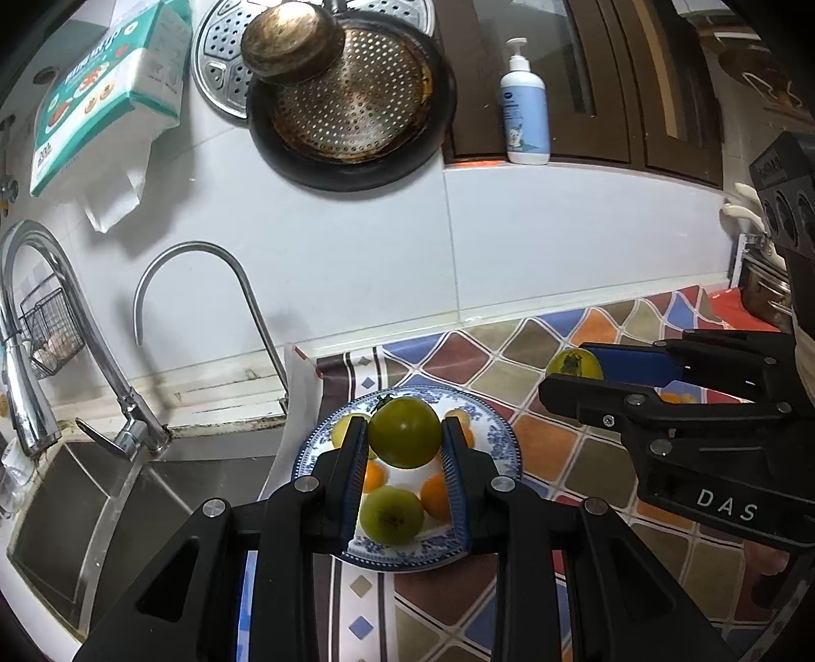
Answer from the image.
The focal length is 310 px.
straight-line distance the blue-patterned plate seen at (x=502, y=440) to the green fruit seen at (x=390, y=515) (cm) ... 13
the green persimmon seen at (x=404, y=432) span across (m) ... 0.03
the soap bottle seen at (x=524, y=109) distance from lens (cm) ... 28
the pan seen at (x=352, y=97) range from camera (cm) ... 23
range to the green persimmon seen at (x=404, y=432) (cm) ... 11
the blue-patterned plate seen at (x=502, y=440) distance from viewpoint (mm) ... 278
